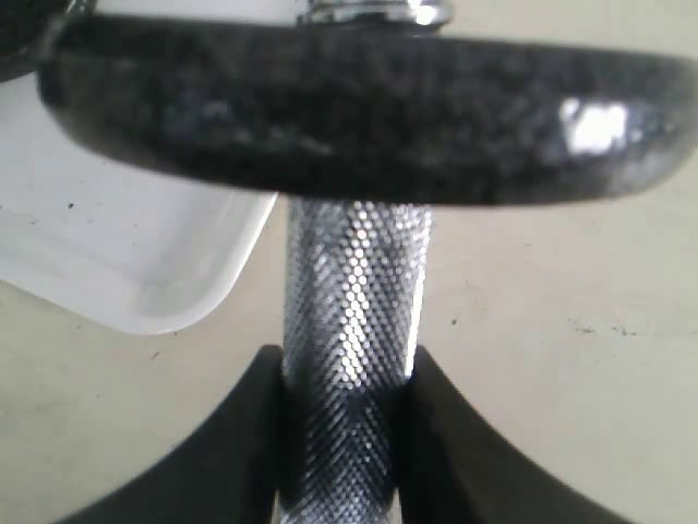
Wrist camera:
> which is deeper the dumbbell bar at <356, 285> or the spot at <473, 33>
The spot at <473, 33>.
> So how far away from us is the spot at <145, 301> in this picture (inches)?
7.5 in.
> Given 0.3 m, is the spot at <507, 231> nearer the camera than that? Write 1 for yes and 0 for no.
1
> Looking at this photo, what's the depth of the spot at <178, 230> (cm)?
19.5 cm.
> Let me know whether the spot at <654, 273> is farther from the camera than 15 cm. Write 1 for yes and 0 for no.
1
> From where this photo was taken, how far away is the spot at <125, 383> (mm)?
191 mm.
